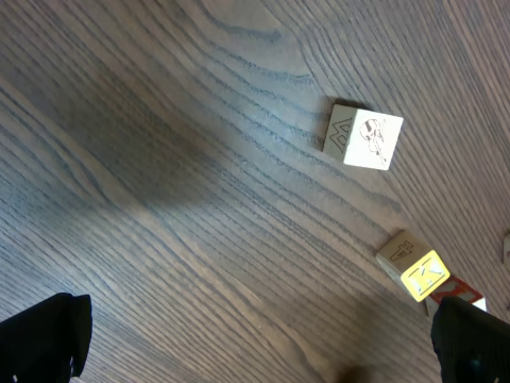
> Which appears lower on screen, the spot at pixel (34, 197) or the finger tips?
The finger tips.
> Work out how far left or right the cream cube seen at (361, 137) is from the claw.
Right 2.5 inches.
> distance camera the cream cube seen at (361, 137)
About 7.5 inches.
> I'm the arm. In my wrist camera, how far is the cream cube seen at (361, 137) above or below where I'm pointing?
Up 0.6 inches.
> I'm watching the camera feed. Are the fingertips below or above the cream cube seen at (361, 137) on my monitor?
Below.
